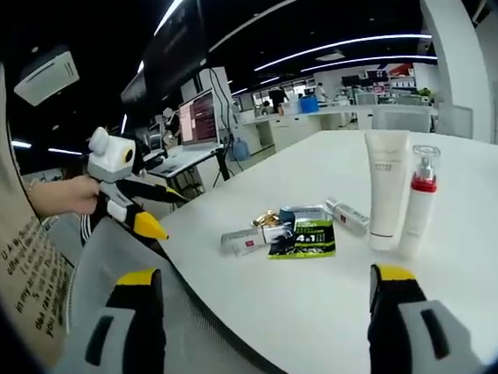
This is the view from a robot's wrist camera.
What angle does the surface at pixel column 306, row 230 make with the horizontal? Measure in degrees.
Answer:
2 degrees
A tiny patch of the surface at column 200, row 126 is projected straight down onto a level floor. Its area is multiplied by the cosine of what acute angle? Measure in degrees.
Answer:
79 degrees
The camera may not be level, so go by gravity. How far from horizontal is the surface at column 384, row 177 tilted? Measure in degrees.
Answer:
85 degrees
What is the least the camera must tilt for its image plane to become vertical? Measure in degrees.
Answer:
23 degrees
